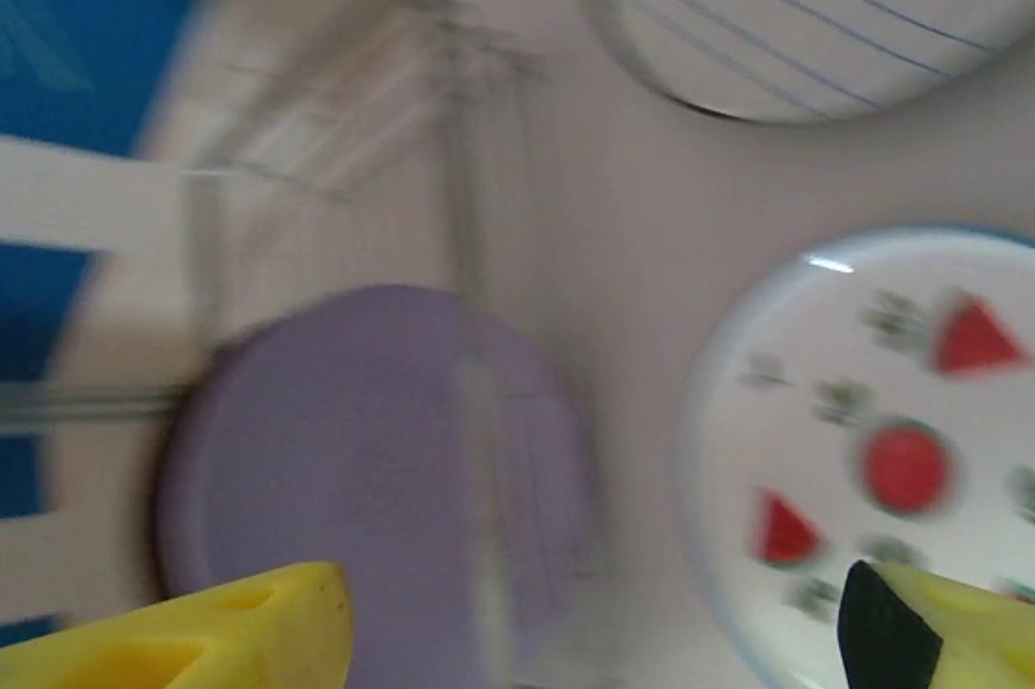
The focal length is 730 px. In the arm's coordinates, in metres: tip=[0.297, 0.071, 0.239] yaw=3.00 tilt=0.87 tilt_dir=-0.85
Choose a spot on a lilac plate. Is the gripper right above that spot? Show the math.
Lilac plate: at (373, 489)
Spot straight below the gripper: (1023, 459)
Gap right in the picture ≈ -0.221 m
Gap up in the picture ≈ -0.019 m
Picture right, in the arm's axes = (cos(yaw), sin(yaw)) = (cos(3.00), sin(3.00)) = (-0.990, 0.141)
Picture up, in the arm's axes = (-sin(yaw), cos(yaw)) = (-0.141, -0.990)
Move = gap right * picture right + gap up * picture up = -0.221 * (-0.990, 0.141) + (-0.019) * (-0.141, -0.990) = (0.221, -0.012) m
Goal = tip + move = (0.297, 0.071) + (0.221, -0.012) = (0.518, 0.059) m
Length of the move = sqrt(0.221^2 + (-0.012)^2) = 0.221 m
Lined up (within 0.02 m)? 0.221 >= 0.02, so no
